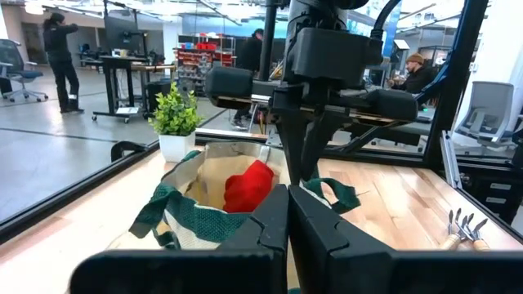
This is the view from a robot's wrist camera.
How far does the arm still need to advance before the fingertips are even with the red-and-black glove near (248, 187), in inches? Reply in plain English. The fingertips would draw even with the red-and-black glove near (248, 187) after a forward move of 6.5 inches.
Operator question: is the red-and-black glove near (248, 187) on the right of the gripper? no
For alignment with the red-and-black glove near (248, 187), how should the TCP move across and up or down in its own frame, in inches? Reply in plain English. The alignment correction needed for the red-and-black glove near (248, 187) in the tool frame is 1.1 inches left and 3.3 inches down.
